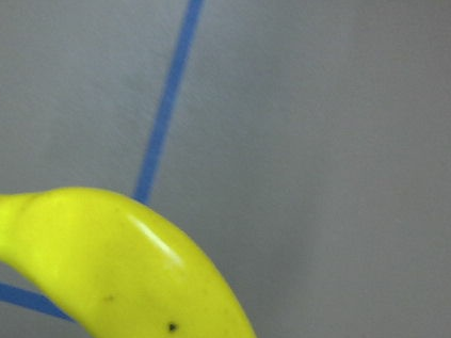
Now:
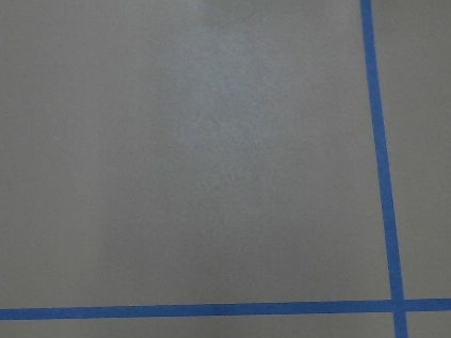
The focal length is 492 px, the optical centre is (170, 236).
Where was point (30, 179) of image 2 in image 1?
out of view
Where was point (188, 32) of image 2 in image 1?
out of view
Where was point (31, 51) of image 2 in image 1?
out of view
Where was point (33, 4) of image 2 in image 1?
out of view
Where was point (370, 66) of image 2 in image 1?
[188, 9]
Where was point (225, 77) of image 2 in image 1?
out of view
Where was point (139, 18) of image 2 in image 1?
out of view
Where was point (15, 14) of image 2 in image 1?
out of view
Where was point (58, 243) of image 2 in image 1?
out of view
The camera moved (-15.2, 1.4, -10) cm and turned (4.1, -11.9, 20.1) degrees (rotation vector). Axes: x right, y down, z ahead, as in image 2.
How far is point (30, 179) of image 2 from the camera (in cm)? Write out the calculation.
In image 1: out of view, so can't triangulate
Estimated depth ≈ 46.8 cm
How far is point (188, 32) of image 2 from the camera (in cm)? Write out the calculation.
In image 1: out of view, so can't triangulate
Estimated depth ≈ 48.6 cm
